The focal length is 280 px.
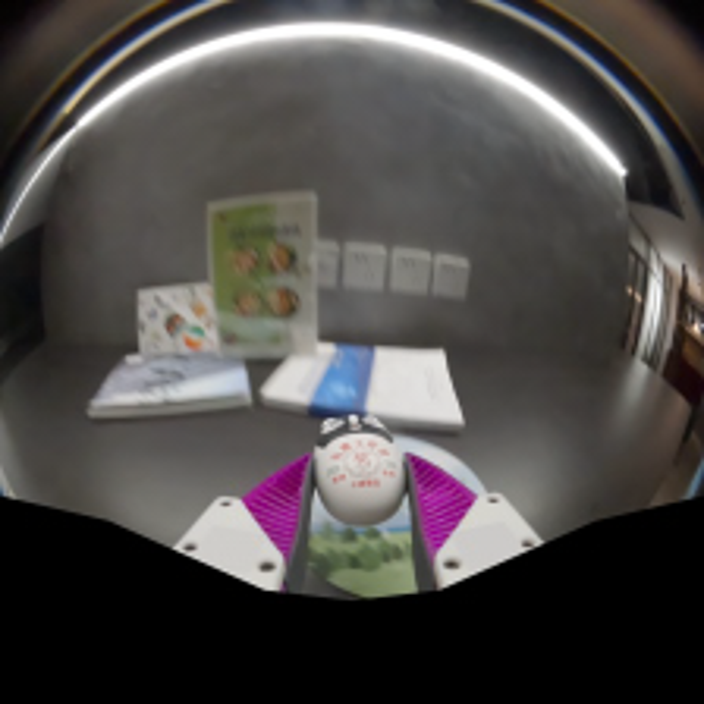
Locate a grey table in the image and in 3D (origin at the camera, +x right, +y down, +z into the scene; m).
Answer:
(535, 441), at (0.285, 0.141, 0.340)

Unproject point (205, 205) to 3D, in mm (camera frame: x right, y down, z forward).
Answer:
(-324, -321, 480)

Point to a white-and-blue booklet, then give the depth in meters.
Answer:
[372,381], 0.453 meters

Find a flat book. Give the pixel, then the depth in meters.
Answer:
(174, 385), 0.397 meters

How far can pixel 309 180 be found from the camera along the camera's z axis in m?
0.493

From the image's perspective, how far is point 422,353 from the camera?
1.857 feet

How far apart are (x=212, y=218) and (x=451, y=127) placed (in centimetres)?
58.5

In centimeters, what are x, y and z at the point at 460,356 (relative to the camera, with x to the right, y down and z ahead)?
(26.4, 1.3, 64.0)

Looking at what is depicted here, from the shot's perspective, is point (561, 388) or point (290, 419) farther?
point (561, 388)

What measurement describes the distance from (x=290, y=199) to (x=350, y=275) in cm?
21.0

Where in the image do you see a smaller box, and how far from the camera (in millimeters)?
(180, 315), 525 millimeters

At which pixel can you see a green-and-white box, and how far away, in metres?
[259,268], 0.480 metres

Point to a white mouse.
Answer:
[353, 473]

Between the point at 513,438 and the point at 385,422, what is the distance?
20.5cm

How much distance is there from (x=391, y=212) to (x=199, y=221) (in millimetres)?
426

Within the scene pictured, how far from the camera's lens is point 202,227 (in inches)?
19.61

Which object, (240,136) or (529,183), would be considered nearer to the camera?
(240,136)

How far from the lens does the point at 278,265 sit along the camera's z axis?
1.579 feet

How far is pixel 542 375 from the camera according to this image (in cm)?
56.8

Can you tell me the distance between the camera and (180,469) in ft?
0.832

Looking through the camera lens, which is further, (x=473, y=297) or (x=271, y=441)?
(x=473, y=297)

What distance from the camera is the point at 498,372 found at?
22.48 inches

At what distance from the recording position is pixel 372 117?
17.52 inches
